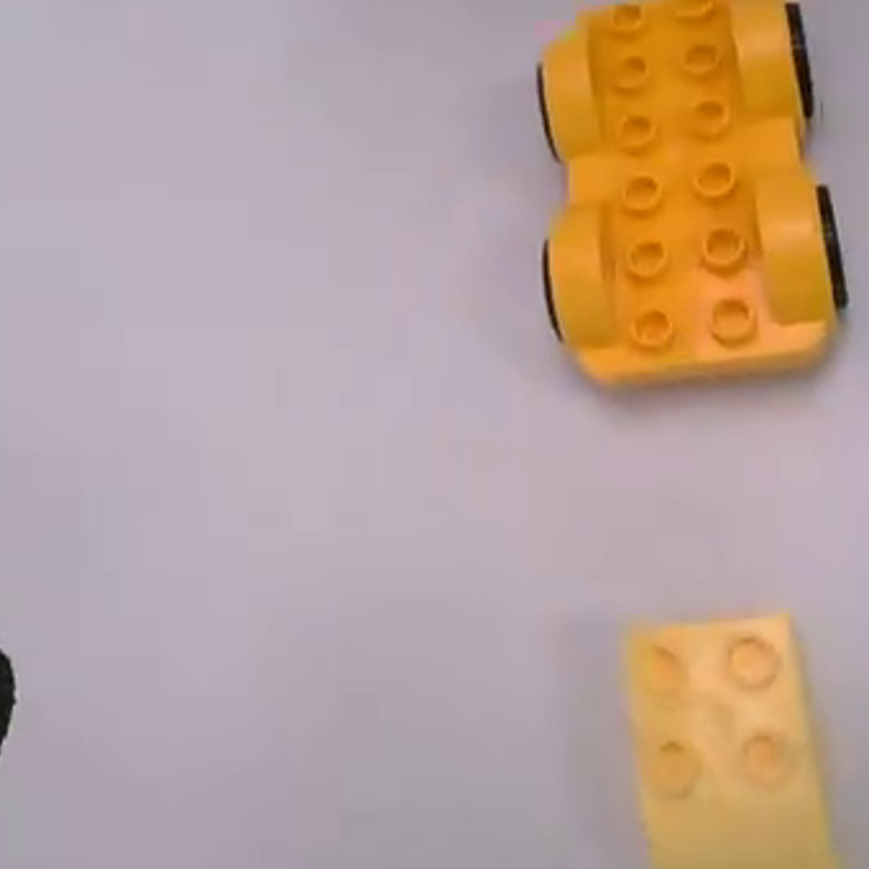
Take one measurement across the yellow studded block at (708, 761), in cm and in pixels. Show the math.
Real size ≈ 3.1 cm
Edges: (636, 769), (814, 751)
Size in pixels = √((814 - 636)² + (769 - 751)²) = 179 px
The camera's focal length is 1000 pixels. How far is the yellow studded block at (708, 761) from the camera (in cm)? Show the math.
Depth = focal length × real size / size in pixels = 1000 × 3.1 / 179 = 17.3 cm
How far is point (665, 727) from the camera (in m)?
0.178
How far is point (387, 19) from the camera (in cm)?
29.6
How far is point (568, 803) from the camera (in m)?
0.197
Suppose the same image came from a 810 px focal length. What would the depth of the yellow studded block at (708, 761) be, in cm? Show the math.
Depth = focal length × real size / size in pixels = 810 × 3.1 / 179 = 14.0 cm
